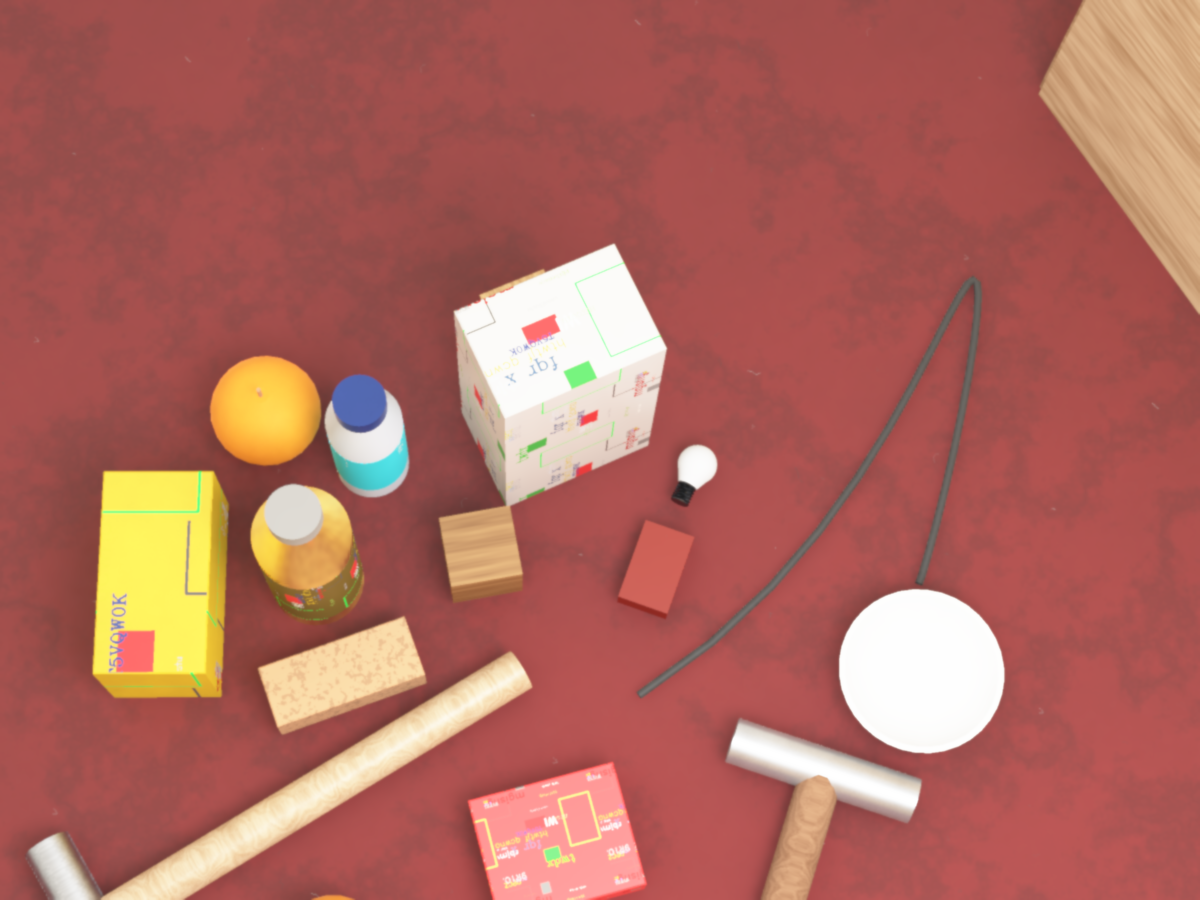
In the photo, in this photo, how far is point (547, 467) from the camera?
1312 millimetres

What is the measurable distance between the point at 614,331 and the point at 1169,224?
1.289 ft

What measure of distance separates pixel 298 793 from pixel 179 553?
5.97 inches

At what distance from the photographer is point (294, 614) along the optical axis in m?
1.31

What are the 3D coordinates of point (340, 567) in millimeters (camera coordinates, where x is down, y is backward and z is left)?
(65, -1237, 143)

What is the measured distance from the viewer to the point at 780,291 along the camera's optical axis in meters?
1.40

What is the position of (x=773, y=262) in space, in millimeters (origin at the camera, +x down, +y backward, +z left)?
(-117, -1407, -108)

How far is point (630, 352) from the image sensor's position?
3.926 ft

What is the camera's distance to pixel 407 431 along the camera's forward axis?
1.37 metres

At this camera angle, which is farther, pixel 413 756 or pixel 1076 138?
pixel 1076 138

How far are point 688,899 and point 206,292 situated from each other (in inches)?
18.51

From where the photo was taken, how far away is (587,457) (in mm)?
1332

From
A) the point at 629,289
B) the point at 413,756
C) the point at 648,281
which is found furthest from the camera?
the point at 648,281

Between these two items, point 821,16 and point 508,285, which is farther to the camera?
point 821,16

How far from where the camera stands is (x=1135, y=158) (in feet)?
4.51

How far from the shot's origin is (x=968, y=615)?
1.32 meters

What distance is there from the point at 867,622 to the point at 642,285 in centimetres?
25.4
